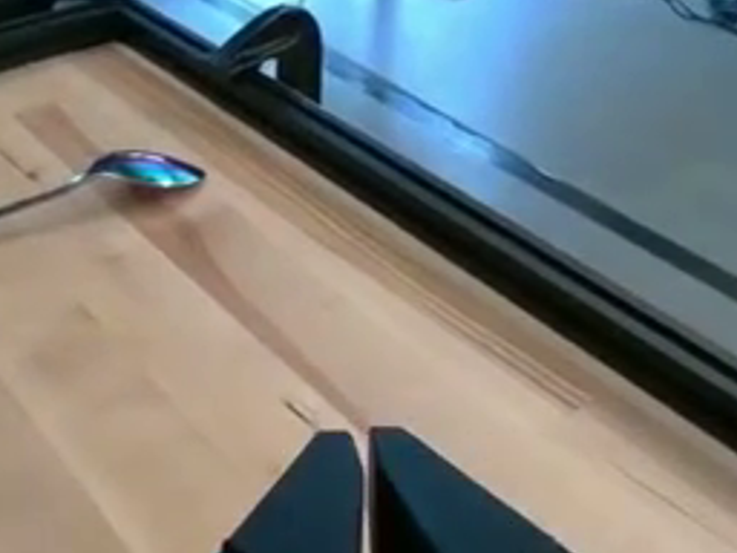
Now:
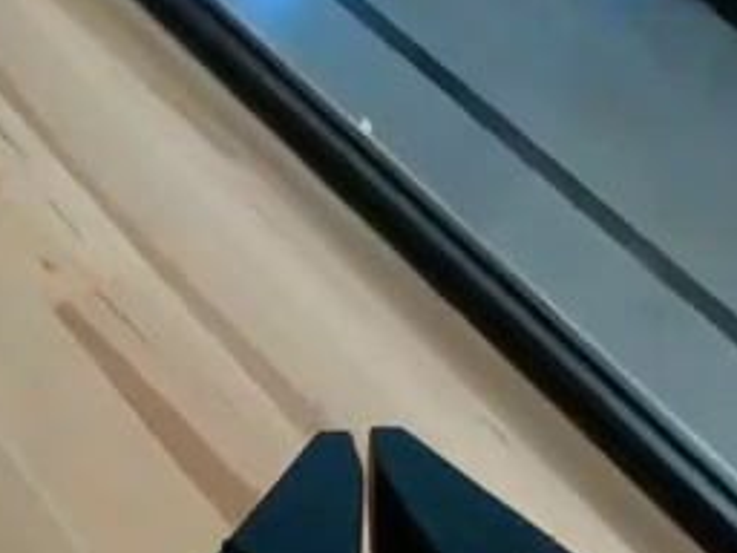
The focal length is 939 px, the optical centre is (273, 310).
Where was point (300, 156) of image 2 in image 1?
[654, 391]
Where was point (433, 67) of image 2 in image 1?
[667, 248]
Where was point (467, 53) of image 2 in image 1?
[702, 228]
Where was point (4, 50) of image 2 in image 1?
[281, 311]
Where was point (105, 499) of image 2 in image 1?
out of view
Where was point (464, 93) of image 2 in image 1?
[708, 270]
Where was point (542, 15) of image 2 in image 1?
out of view
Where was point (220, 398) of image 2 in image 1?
out of view
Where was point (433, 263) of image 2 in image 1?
out of view
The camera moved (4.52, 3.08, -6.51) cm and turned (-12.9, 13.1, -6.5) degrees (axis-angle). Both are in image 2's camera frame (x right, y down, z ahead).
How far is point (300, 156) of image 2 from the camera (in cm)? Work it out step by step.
In image 1: (654, 391)
Lens distortion: small
With the camera's turn undone = (654, 391) rotated by (12.9, -13.1, 6.5) degrees = (423, 208)
Shift in x = 423 − 300 = 123 px
Pixels from centre = 423 − 273 = 150 px
Depth = (focal length × move right − pixels from centre × move ahead) / shift = (939 × 4.52 − 150 × (-6.51)) / 123 = (4244.28 − (-976.5)) / 123 = 5220.78 / 123 = 42.4 cm
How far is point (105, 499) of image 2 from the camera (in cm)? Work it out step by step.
In image 1: out of view, so can't triangulate
Depth by eye ≈ 29.8 cm
